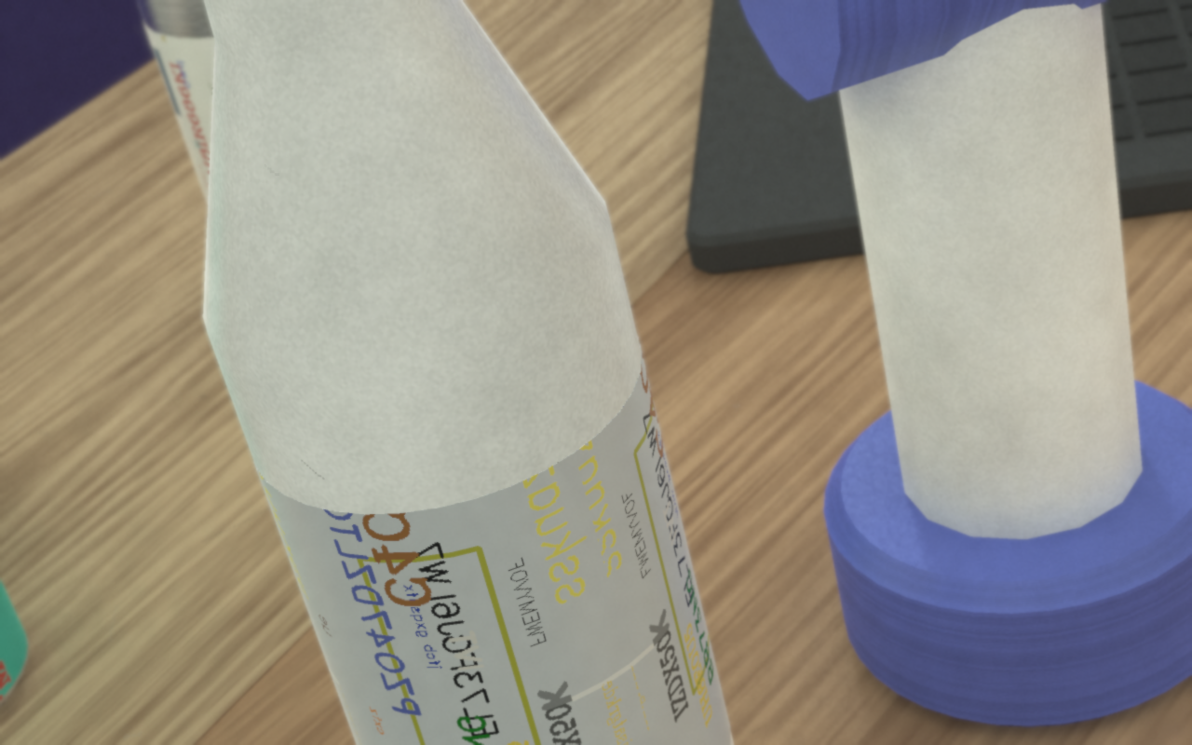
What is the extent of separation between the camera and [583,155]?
63.2cm

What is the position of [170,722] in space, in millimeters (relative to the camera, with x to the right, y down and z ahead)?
(-91, 75, 443)

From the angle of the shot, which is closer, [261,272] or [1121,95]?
[261,272]

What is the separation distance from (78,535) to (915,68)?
10.57 inches

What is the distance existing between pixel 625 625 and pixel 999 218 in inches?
3.81

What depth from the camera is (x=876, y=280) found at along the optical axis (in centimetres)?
37.1

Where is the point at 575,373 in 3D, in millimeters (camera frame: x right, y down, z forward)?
(-3, 0, 285)

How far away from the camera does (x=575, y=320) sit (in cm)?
28.3

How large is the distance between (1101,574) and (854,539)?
0.155 feet

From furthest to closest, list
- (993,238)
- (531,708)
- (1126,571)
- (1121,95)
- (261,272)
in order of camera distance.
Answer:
1. (1121,95)
2. (1126,571)
3. (993,238)
4. (531,708)
5. (261,272)

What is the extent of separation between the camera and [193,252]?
0.633 meters

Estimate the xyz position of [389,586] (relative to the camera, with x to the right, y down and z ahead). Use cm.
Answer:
(-2.9, 3.0, 29.4)

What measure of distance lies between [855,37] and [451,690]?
0.115 metres

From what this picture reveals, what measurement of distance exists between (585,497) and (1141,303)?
0.249 meters

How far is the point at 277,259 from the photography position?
27.4 centimetres

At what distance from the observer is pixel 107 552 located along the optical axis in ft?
1.651

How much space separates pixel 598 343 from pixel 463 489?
28 mm

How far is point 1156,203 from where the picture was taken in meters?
0.530

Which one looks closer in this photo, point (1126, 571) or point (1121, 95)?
point (1126, 571)

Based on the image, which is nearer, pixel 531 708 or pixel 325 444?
pixel 325 444

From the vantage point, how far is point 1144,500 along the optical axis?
38.2 centimetres

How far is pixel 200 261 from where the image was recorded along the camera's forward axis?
62.7 cm

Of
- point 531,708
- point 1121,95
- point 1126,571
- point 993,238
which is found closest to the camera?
point 531,708
